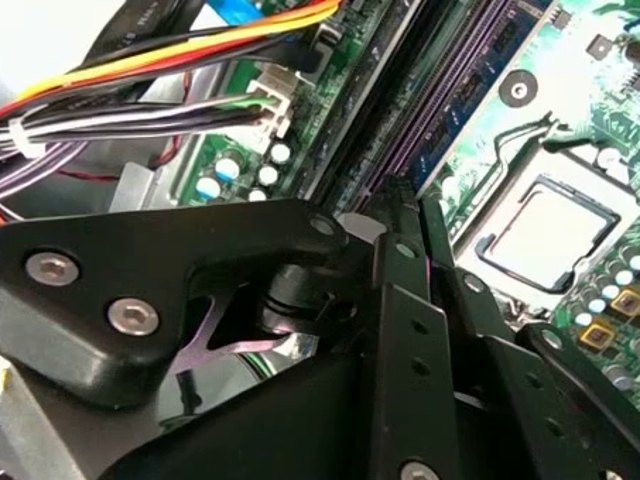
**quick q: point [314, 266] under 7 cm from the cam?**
No.

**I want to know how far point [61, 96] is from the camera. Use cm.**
13.0 cm.

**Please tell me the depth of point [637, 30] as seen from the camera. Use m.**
0.146 m.

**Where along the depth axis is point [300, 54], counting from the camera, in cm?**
14.2 cm.

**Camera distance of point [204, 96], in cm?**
18.6 cm.

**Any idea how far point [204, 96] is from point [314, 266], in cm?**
9.4 cm.

